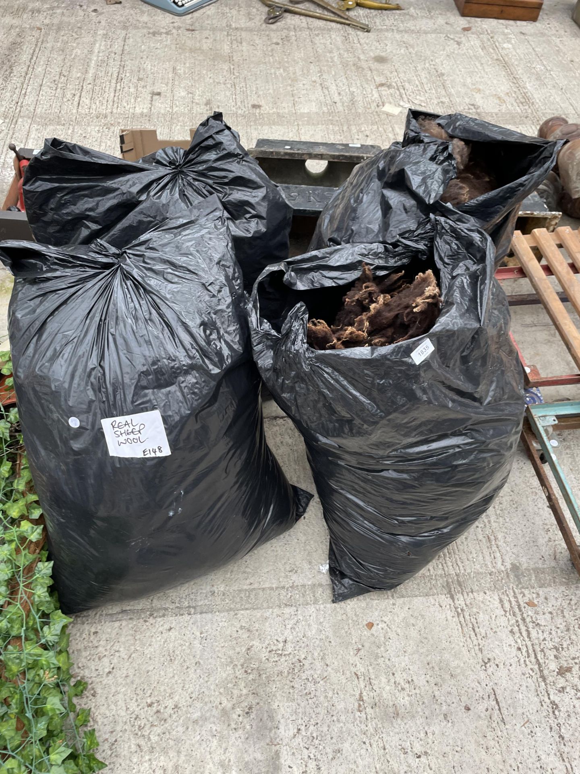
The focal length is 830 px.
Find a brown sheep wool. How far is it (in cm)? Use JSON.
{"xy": [380, 313], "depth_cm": 149.2}
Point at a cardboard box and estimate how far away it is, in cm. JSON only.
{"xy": [146, 143], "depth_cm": 246.3}
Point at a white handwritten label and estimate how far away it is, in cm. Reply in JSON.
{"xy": [136, 435], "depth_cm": 150.6}
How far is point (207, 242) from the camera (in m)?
1.62
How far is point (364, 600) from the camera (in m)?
1.88
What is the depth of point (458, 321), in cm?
138.9
